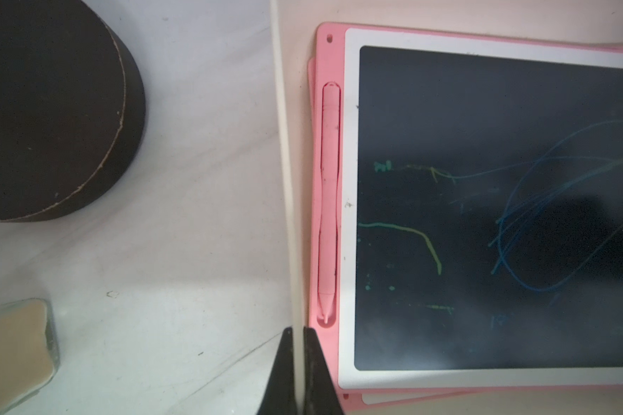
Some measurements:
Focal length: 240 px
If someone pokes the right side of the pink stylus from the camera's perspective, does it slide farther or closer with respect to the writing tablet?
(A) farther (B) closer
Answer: (A) farther
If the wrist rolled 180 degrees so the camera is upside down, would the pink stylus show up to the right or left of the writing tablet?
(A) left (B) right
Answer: (B) right
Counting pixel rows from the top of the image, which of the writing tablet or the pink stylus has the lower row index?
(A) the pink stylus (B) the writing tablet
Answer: (A) the pink stylus
